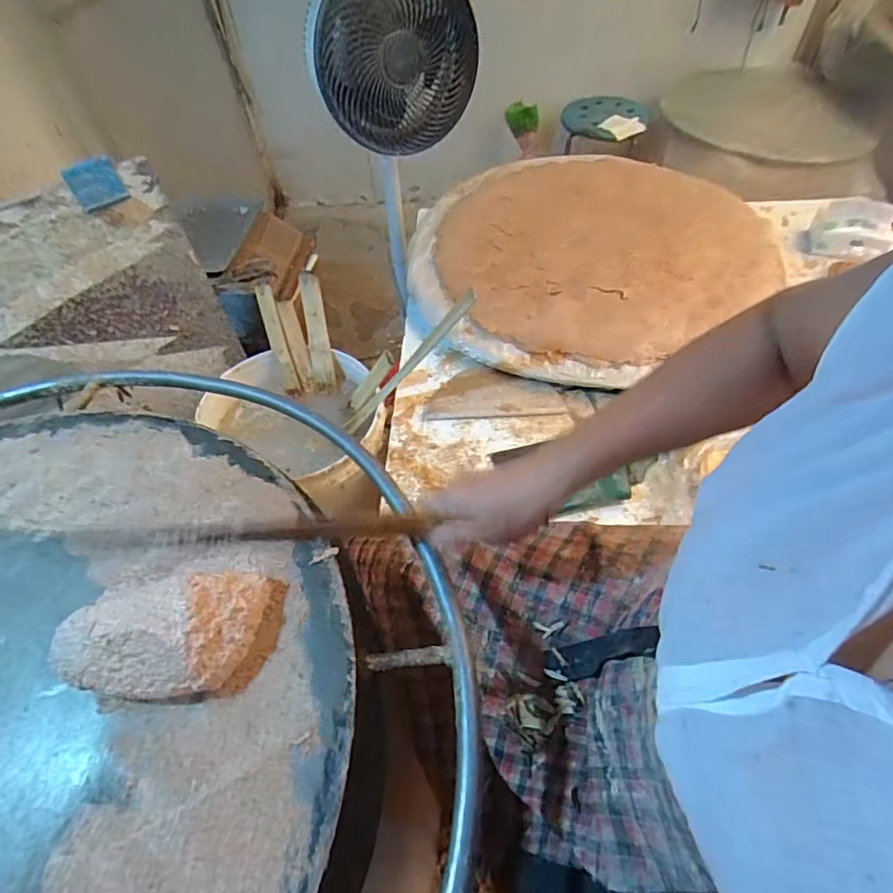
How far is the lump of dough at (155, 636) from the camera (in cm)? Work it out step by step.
Edge pixels: (51, 642), (280, 632)
Actual size ≈ 17.6 cm
Size in the image = √((280 − 51)² + (642 − 632)²) = 229 px
Focal length ≈ 530 px
Distance = focal length × actual size ÷ size in the image = 530 × 17.6 ÷ 229 = 40.7 cm
